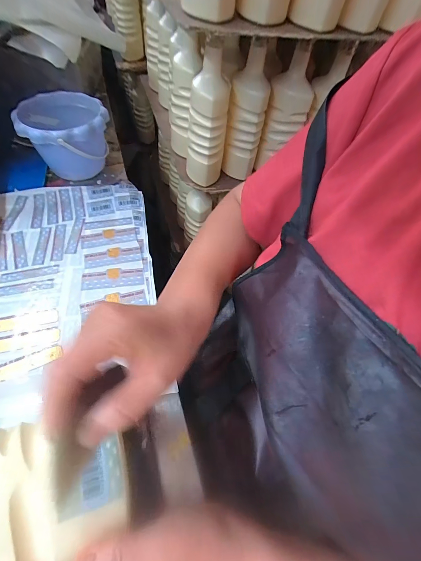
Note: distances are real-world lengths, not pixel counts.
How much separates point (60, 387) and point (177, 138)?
0.599 meters

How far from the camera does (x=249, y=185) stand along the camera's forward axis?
12.77 inches

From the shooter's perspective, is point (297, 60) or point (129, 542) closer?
point (129, 542)

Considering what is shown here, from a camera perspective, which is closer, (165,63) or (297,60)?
(297,60)

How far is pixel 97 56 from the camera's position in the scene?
690 millimetres

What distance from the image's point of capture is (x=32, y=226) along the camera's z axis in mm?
483

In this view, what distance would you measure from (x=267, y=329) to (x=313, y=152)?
0.513 feet

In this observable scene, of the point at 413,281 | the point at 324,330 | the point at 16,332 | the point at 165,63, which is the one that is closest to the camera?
the point at 413,281

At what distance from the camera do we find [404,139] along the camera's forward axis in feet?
0.571

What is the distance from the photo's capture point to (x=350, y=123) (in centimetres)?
20.1

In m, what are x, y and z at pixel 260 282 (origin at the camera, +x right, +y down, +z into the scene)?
(0.048, 0.002, 0.260)

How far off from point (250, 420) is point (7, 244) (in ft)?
1.532

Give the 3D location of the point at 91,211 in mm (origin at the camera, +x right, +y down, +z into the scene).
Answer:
(-226, -132, 517)

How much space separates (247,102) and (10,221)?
18.28 inches

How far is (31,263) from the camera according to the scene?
44.1 centimetres

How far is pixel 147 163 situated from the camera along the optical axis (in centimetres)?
122.5

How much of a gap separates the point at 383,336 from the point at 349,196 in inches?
3.96

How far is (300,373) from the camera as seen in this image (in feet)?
0.691

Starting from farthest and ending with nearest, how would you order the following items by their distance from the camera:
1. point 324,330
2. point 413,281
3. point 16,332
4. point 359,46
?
point 359,46
point 16,332
point 324,330
point 413,281

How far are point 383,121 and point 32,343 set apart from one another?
44.5 centimetres

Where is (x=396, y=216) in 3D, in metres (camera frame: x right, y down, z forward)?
(0.121, -0.042, 0.177)

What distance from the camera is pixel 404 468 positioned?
0.167 metres

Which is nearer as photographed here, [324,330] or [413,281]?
[413,281]
